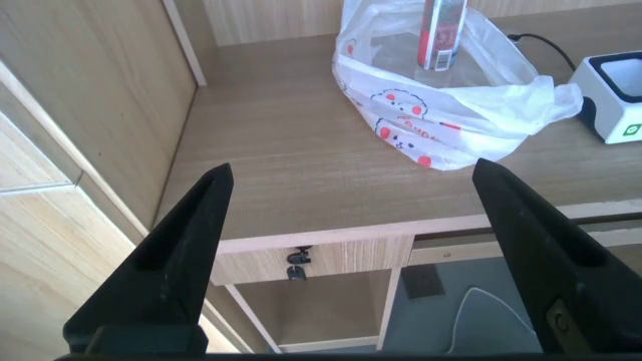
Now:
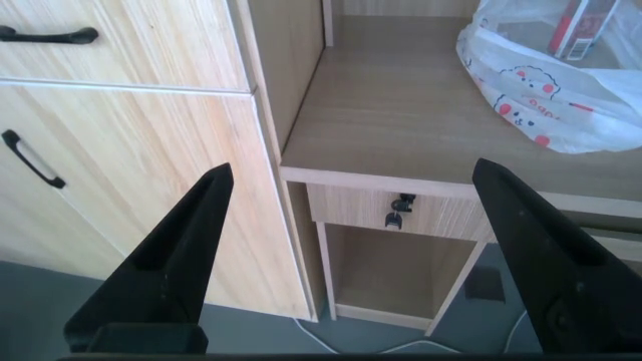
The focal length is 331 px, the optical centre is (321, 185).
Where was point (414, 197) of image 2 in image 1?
[309, 247]
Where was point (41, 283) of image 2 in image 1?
out of view
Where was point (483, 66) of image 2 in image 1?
[355, 91]
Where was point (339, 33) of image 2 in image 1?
[212, 69]
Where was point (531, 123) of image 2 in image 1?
[411, 145]
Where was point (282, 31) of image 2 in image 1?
[111, 95]
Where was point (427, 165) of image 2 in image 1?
[314, 212]
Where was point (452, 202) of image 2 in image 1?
[351, 241]
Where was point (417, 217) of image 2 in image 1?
[322, 260]
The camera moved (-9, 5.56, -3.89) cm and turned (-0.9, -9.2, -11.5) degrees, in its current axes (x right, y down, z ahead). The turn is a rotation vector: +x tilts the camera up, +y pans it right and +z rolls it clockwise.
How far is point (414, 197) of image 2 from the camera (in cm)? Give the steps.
Same point in image 1: (309, 247)
Lens distortion: small
Without the rotation = (309, 247) rotated by (0.9, 9.2, 11.5) degrees = (350, 244)
Shift in x = 350 - 414 = -64 px
Pixels from centre = 350 - 321 = 29 px
Depth = (focal length * move right - pixels from centre * move ahead) / shift = (331 * (-9) - 29 * (-3.89)) / (-64) = (-2979 - (-112.81)) / (-64) = -2866.19 / (-64) = 44.8 cm
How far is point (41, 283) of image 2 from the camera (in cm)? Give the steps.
Same point in image 1: out of view, so can't triangulate
Estimated depth ~ 114.3 cm
